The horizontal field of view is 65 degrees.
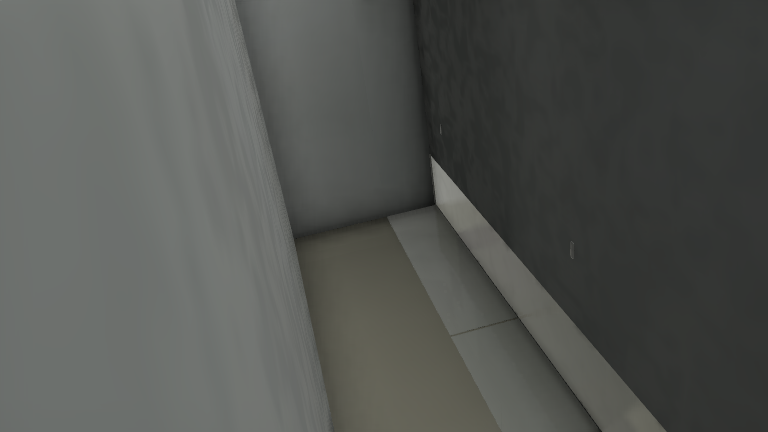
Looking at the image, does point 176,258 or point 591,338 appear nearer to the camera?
point 176,258

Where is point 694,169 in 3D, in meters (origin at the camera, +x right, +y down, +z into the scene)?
(0.139, -0.021, 0.269)

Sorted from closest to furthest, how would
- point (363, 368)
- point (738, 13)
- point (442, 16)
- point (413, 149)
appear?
point (738, 13), point (363, 368), point (442, 16), point (413, 149)

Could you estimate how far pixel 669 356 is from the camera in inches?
12.77

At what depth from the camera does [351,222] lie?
758mm

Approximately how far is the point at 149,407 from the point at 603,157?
0.34 meters

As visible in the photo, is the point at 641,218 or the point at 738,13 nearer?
the point at 738,13

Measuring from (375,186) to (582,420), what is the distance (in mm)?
386

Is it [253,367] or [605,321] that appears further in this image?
[605,321]

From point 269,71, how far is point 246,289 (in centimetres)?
59.3

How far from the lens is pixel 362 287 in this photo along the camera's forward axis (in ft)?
2.09

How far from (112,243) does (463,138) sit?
57.3 centimetres

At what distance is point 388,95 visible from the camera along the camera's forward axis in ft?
2.29

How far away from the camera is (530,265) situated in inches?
19.51

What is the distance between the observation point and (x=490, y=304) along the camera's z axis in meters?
0.58

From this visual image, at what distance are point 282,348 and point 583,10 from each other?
27.0cm

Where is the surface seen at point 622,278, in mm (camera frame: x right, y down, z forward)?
(140, 37, 354)

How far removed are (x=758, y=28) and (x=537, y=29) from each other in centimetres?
18.0

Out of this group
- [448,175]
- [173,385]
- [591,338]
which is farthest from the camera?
[448,175]

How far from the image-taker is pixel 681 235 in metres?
0.29

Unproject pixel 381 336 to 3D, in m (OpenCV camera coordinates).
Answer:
(-0.002, 0.112, 0.563)

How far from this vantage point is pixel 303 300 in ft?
1.57

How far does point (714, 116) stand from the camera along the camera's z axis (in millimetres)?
249
